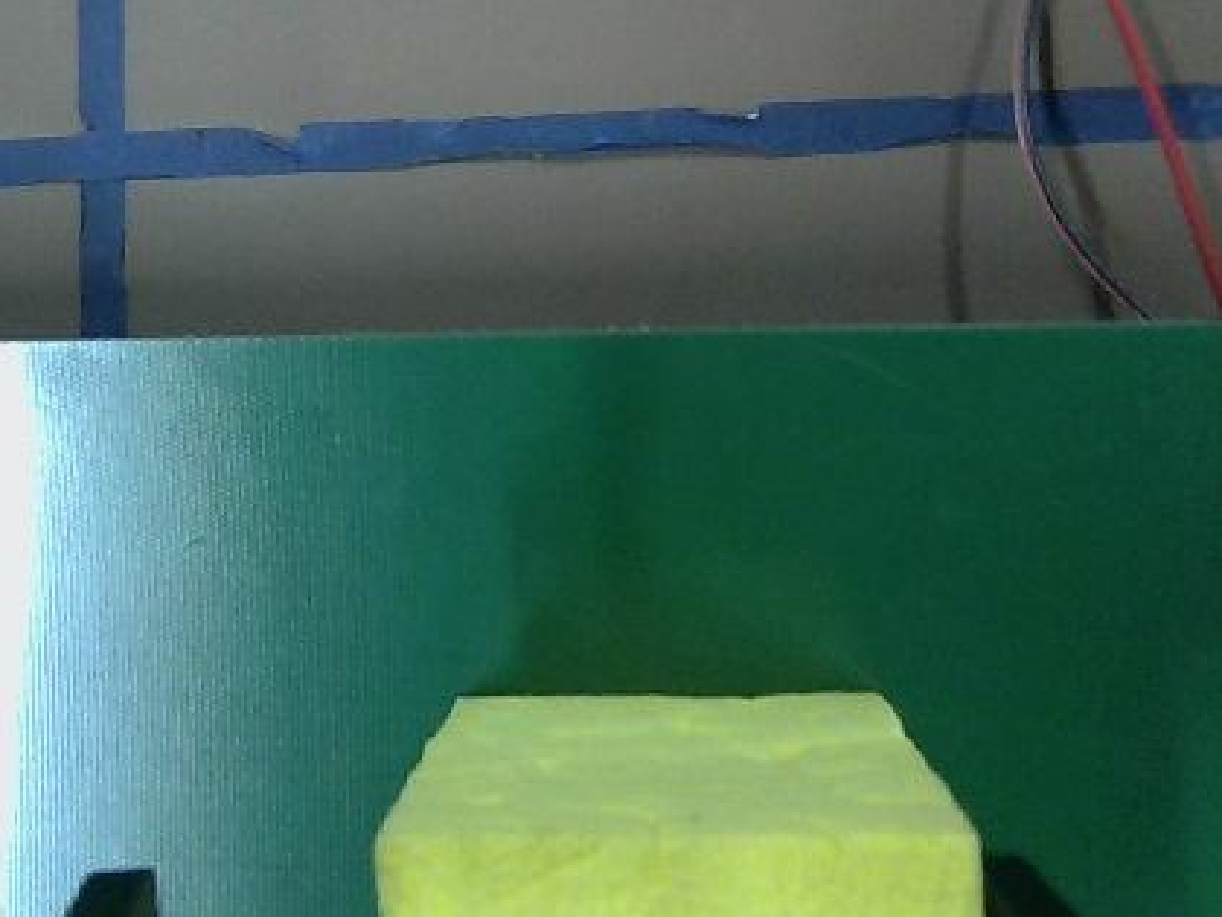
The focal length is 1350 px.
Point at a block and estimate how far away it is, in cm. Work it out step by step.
Position in the image: (673, 906)
Edge pixels: (379, 900), (987, 900)
Span in the image = 987 − 379 = 608 px
Physical span ≈ 6.2 cm
Distance = focal length × physical span / span in the image = 1350 × 6.2 / 608 = 13.8 cm
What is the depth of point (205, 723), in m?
0.201
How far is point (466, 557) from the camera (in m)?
0.195
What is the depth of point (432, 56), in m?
0.265
